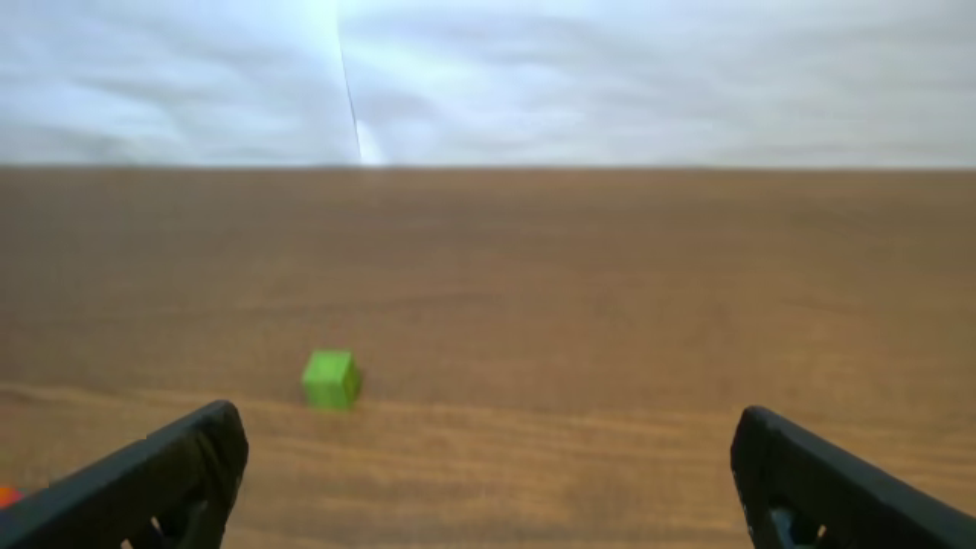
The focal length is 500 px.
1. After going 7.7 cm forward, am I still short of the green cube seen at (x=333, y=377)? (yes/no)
Yes.
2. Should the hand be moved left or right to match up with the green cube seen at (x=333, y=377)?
Left.
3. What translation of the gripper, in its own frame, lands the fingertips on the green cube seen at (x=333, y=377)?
Left by 10.2 cm, down by 13.5 cm and forward by 17.9 cm.
